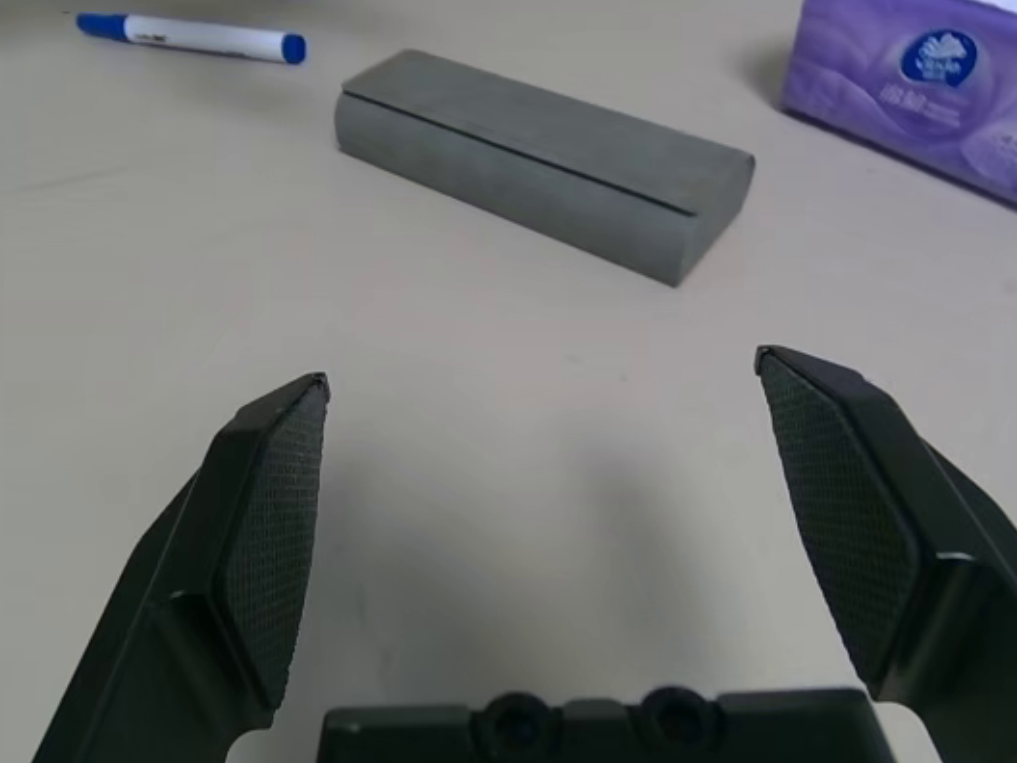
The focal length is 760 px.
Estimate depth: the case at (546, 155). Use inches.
The distance between the lens and the case at (546, 155) is 10.7 inches.
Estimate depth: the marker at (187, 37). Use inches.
The distance between the lens and the marker at (187, 37) is 15.5 inches.
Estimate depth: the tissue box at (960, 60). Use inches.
The distance between the lens and the tissue box at (960, 60) is 11.0 inches.
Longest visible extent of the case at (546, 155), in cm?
Judging from the image, the case at (546, 155) is about 16.2 centimeters long.
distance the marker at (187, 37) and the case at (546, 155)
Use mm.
Taking depth into account, the marker at (187, 37) and the case at (546, 155) are 236 millimeters apart.
